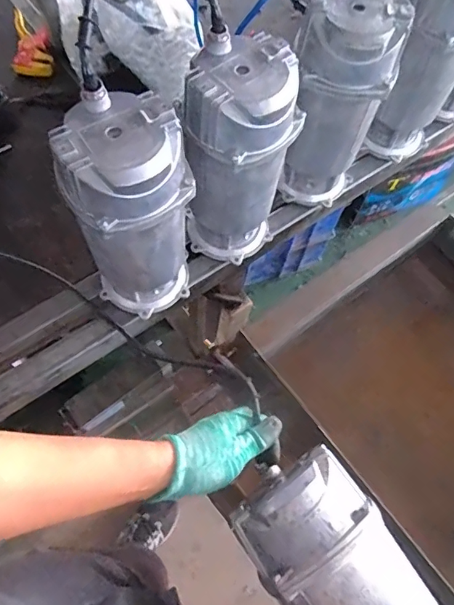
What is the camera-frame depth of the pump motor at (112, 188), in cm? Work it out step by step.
Opposite edges: (103, 86), (160, 311)
True size across the line of sight ≈ 28.1 cm
Size in pixels = √((160 - 103)² + (311 - 86)²) = 232 px
Focal length ≈ 470 px
Depth = focal length · true size / size in pixels = 470 · 28.1 / 232 = 56.9 cm
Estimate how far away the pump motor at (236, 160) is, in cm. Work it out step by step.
Opposite edges: (240, 35), (240, 263)
True size across the line of sight ≈ 29.9 cm
Size in pixels = 263 - 35 = 228 px
Depth = focal length · true size / size in pixels = 470 · 29.9 / 228 = 61.6 cm
